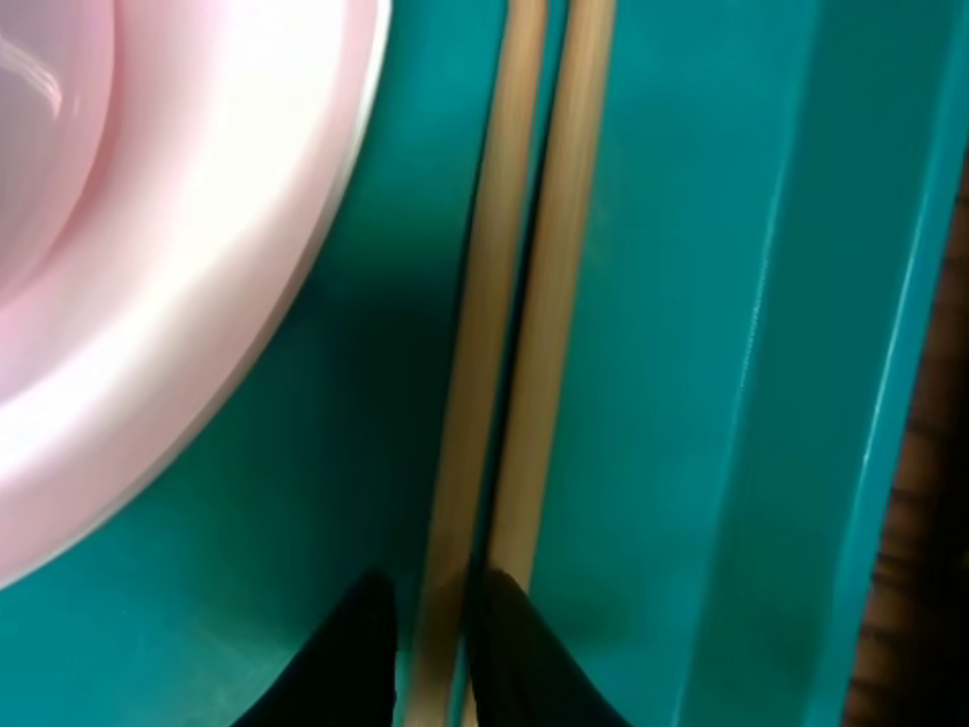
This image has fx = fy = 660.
- gripper tip distance to the chopsticks near (550, 310) (centimeters): 4.6
